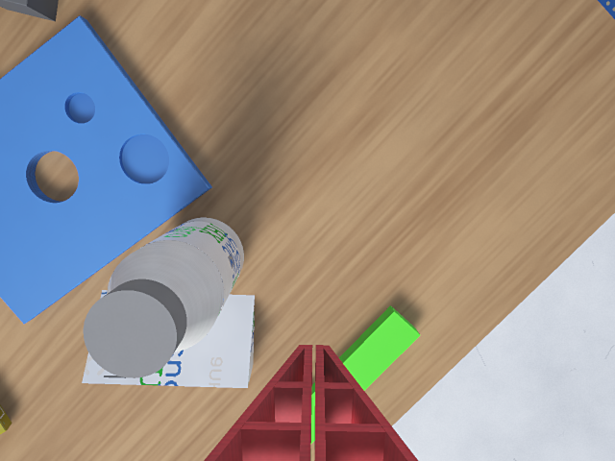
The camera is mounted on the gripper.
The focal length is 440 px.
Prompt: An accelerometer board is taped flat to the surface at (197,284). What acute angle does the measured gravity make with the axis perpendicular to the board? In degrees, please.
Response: 67

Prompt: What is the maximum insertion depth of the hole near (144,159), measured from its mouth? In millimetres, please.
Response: 3

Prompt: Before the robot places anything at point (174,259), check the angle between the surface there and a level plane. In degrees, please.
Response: 68

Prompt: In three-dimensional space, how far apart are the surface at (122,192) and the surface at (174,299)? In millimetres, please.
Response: 113

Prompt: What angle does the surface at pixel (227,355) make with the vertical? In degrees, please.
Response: 57

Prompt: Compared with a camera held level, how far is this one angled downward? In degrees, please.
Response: 80

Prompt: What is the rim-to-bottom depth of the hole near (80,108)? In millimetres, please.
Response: 4

